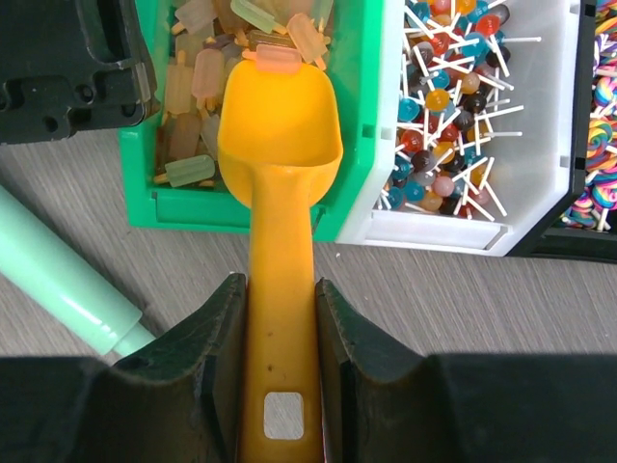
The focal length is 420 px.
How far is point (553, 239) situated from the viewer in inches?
11.18

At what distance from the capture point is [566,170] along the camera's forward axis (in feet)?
0.797

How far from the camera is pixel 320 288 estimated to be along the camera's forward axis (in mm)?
129

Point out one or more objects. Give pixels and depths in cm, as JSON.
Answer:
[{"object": "black bin", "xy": [604, 245], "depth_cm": 29.7}, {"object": "orange scoop", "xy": [281, 135], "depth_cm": 19.5}, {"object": "white bin", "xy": [552, 145], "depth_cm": 24.6}]

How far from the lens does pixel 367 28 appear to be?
0.699 ft

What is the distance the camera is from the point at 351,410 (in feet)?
0.202

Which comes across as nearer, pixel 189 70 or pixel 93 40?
pixel 93 40

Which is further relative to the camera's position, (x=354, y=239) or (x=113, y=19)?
(x=354, y=239)

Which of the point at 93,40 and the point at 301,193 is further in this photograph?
the point at 301,193

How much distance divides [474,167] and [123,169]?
8.71 inches

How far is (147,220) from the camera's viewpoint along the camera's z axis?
22.3cm

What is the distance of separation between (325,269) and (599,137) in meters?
0.209

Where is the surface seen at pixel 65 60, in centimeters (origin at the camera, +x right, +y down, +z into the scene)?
(-5.3, -3.7, 8.9)

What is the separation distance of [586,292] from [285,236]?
0.313m

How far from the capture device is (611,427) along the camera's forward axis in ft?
0.103

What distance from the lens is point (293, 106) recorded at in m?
0.206

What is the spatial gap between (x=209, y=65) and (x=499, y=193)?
0.201 m

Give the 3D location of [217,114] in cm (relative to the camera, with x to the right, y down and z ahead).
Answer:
(-5.4, -6.9, 24.5)
